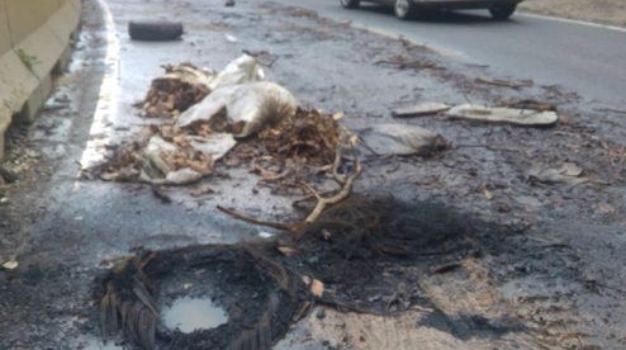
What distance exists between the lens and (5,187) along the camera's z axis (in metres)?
4.85

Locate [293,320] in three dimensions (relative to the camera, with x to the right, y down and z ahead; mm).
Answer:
(-86, 631, 3310)

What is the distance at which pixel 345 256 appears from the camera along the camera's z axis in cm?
391

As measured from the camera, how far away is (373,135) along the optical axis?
20.3 feet

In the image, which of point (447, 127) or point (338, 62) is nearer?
point (447, 127)

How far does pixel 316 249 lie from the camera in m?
4.01

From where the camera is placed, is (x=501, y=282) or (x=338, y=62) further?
(x=338, y=62)

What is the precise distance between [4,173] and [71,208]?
749 millimetres

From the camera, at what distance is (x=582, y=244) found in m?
4.14

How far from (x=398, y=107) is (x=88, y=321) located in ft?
14.9

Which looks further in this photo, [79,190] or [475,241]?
[79,190]

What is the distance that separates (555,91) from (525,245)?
4143 millimetres

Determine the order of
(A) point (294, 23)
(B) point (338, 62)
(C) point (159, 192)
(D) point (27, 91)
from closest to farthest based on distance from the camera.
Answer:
(C) point (159, 192), (D) point (27, 91), (B) point (338, 62), (A) point (294, 23)

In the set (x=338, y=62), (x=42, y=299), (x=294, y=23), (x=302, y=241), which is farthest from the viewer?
(x=294, y=23)

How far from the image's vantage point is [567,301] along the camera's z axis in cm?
351

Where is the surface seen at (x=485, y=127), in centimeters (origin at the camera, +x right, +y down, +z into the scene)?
(147, -40, 655)

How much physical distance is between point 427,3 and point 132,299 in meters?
10.9

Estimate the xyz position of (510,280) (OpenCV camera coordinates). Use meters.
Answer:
(0.95, 0.51, 3.70)

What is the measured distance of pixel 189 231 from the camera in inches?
168

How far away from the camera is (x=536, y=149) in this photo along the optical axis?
592cm

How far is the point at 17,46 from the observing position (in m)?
6.98

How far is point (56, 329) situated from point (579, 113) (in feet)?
17.3

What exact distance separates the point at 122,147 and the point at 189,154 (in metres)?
0.59
